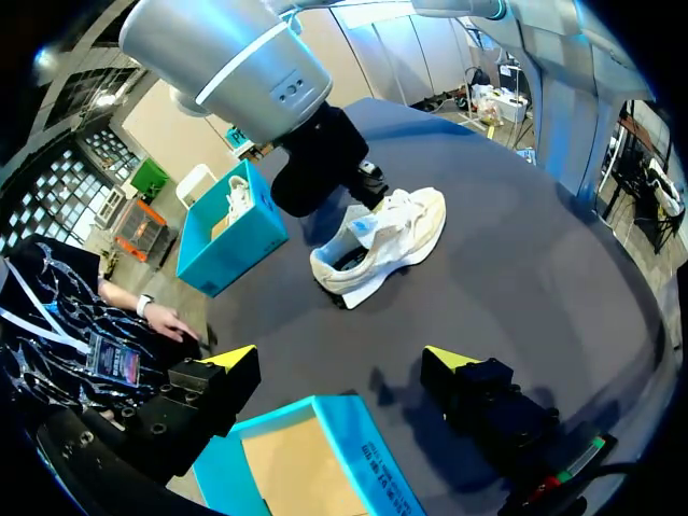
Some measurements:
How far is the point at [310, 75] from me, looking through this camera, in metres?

~0.130 metres

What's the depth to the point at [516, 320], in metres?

~0.277 metres

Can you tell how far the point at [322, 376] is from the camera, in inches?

~14.2 inches

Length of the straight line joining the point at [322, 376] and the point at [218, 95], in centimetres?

~41.0 centimetres

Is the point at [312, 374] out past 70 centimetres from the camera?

no

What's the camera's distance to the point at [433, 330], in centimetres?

~33.2 centimetres

